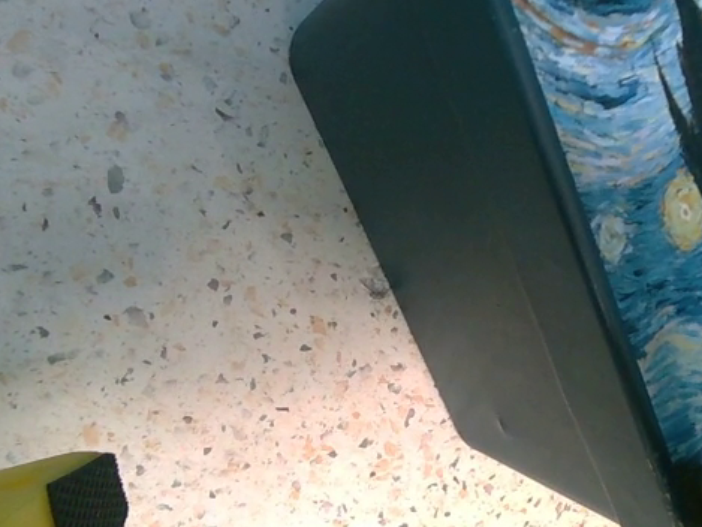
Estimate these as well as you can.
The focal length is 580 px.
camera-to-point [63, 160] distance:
12 cm
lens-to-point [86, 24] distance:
12 cm
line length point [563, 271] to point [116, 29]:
10 cm
